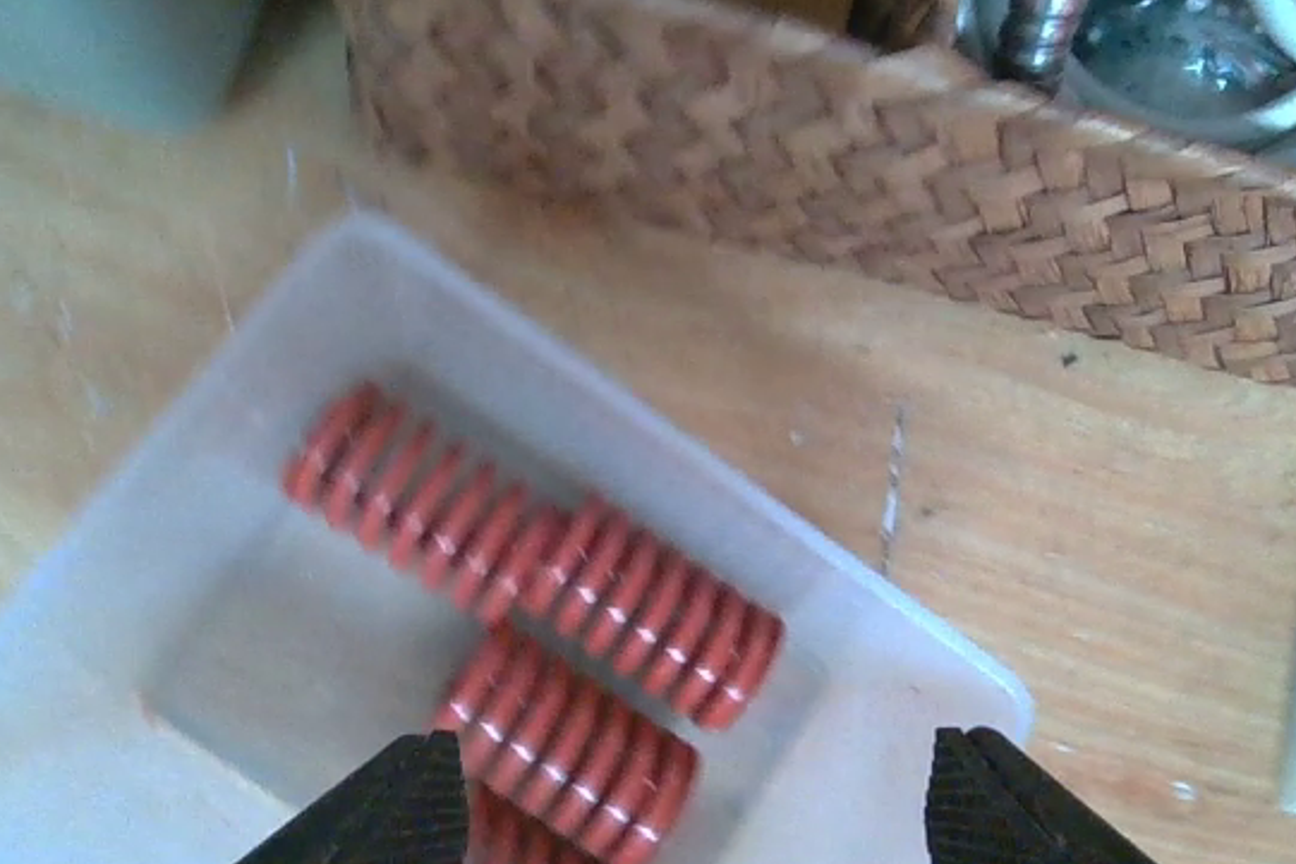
Operator: Would you mind estimating how wide the large red spring at column 544, row 735 is?
A. 2.7 cm
B. 0.4 cm
C. 0.8 cm
D. 1.4 cm
Robot: A
Operator: How long is the large red spring at column 544, row 735?
A. 5.2 cm
B. 11.3 cm
Robot: A
Operator: How far is the wicker basket from me, looking through this camera?
A. 35.0 cm
B. 16.8 cm
Robot: B
Operator: What depth would a depth sensor at the camera report for the large red spring at column 544, row 735?
A. 18.3 cm
B. 9.2 cm
Robot: A
